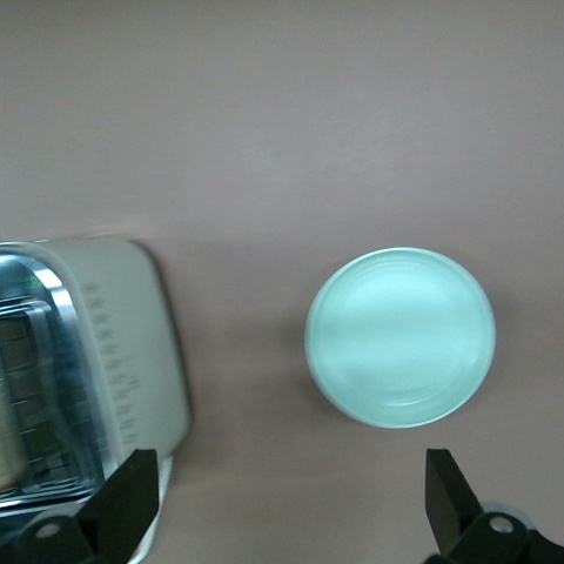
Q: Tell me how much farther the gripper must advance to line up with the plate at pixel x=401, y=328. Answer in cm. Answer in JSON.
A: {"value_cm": 34.2}
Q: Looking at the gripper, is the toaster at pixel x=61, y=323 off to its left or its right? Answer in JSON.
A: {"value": "left"}
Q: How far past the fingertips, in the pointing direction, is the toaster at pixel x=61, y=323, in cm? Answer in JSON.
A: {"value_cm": 17.5}
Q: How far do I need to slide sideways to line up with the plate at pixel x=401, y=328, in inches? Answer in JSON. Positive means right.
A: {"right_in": 3.8}
